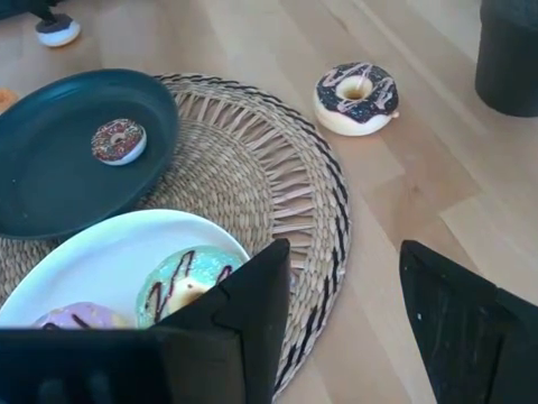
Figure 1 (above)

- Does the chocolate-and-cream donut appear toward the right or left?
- Right.
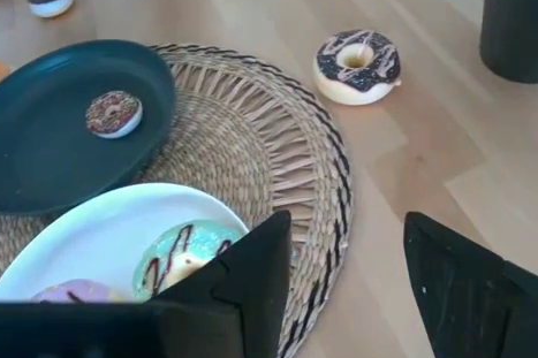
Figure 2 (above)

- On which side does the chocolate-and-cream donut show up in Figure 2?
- Right.
